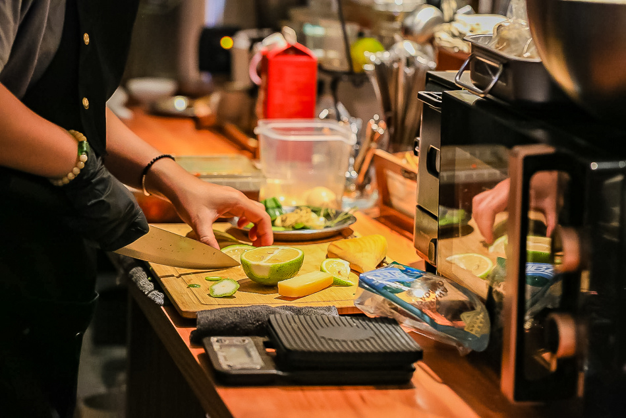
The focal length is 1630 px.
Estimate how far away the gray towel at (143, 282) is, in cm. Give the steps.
Edge pixels: (108, 255), (166, 295)
Physical span ≈ 9.0 cm
Span in the image = √((166 − 108)² + (295 − 255)²) = 70 px
Distance = focal length × physical span ÷ span in the image = 1630 × 9.0 ÷ 70 = 209.6 cm
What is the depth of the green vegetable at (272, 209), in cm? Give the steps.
Edge pixels: (262, 200), (274, 221)
Physical span ≈ 3.4 cm
Span in the image = √((274 − 262)² + (221 − 200)²) = 24 px
Distance = focal length × physical span ÷ span in the image = 1630 × 3.4 ÷ 24 = 230.9 cm
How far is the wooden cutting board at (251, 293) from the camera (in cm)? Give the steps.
Edge pixels: (155, 276), (358, 276)
Physical span ≈ 25.0 cm
Span in the image = 358 − 155 = 203 px
Distance = focal length × physical span ÷ span in the image = 1630 × 25.0 ÷ 203 = 200.7 cm
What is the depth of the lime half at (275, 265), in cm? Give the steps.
Edge pixels: (240, 259), (303, 259)
Physical span ≈ 8.0 cm
Span in the image = 303 − 240 = 63 px
Distance = focal length × physical span ÷ span in the image = 1630 × 8.0 ÷ 63 = 207.0 cm
